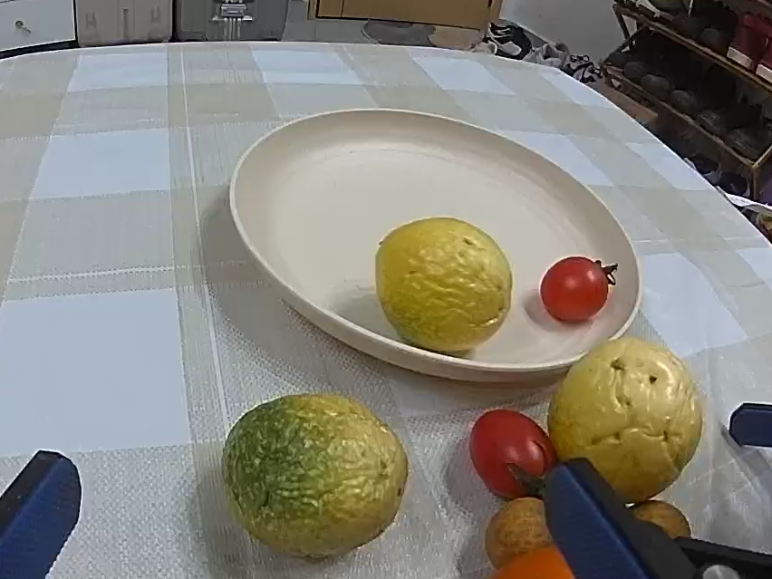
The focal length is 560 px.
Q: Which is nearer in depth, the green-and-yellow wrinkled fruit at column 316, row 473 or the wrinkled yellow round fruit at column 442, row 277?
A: The green-and-yellow wrinkled fruit.
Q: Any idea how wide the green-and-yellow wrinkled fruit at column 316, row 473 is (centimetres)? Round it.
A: Approximately 5 cm.
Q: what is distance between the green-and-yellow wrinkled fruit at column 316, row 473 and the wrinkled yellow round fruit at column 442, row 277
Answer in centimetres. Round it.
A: Approximately 9 cm.
